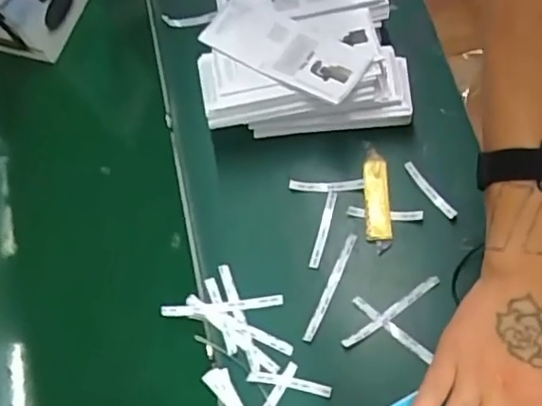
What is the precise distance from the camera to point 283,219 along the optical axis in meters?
0.681

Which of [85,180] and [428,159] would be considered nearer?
[428,159]

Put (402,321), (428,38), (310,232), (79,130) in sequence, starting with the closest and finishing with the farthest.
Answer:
(402,321)
(310,232)
(428,38)
(79,130)

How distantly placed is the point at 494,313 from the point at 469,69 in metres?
0.653

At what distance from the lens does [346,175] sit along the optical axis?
0.694 m

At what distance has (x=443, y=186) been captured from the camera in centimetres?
65.1

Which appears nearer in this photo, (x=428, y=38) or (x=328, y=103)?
(x=328, y=103)

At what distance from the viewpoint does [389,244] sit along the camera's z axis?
0.638 meters

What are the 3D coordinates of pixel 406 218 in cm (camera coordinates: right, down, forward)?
(15.3, 1.8, 64.3)

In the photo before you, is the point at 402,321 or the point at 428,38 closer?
the point at 402,321

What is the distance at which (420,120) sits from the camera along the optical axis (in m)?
0.672

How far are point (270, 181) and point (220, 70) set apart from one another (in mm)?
139

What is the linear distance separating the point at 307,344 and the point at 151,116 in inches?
19.62

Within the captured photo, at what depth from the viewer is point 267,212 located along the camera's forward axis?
0.686 meters

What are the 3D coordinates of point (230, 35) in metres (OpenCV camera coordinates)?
(-0.043, -0.185, 0.661)

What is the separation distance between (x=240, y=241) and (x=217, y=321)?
9.2cm

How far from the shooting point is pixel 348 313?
620mm

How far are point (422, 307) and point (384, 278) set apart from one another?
0.052 meters

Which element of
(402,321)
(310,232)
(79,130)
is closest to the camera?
(402,321)

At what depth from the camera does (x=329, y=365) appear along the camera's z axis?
600 mm

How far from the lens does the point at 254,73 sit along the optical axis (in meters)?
0.645

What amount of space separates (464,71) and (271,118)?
424mm

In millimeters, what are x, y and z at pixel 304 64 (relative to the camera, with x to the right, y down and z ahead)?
(37, -152, 641)
